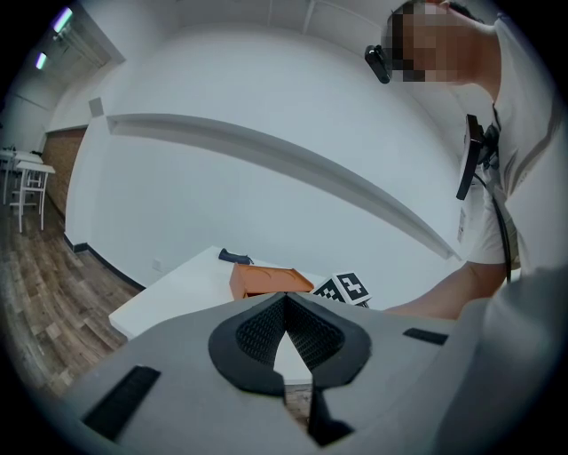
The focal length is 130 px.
how far apart the spot at x=298, y=206 and the box near x=266, y=279
[centimeters] No need to be exact. Leave out the unit.
65
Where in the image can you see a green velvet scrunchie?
Green velvet scrunchie not found.
distance from camera to the spot at x=235, y=296 in centimeters? No need to be exact. Leave out the unit.
34
